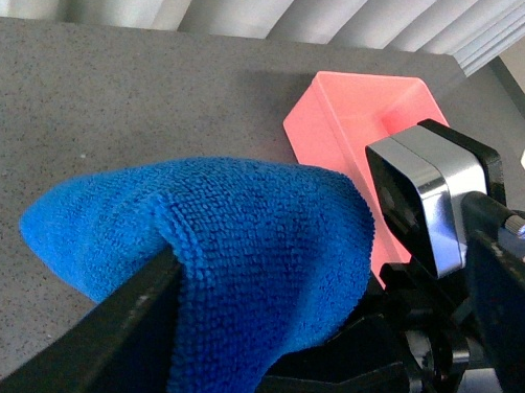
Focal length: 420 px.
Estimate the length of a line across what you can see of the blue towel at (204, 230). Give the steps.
Physical size ≈ 7.2 cm
Edges: (147, 166), (308, 346)
Size in pixels = √((308 - 147)² + (346 - 166)²) = 241 px
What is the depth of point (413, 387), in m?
0.151
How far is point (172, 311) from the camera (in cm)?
8.3
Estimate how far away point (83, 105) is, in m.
0.448
